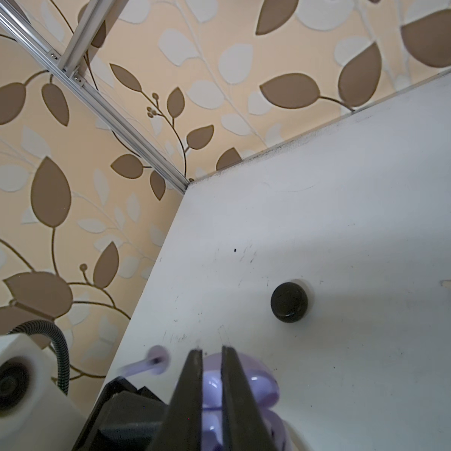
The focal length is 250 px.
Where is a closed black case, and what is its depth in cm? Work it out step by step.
Pixel: (291, 300)
Endpoints: (270, 302), (308, 302)
Size in pixels = 308 - 270 = 38 px
Actual size ~ 4.8 cm
Distance from the camera = focal length * actual size / size in pixels = 250 * 4.8 / 38 = 31.6 cm
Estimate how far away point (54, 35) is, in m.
0.589
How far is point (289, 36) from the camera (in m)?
0.438
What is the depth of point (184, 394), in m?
0.069
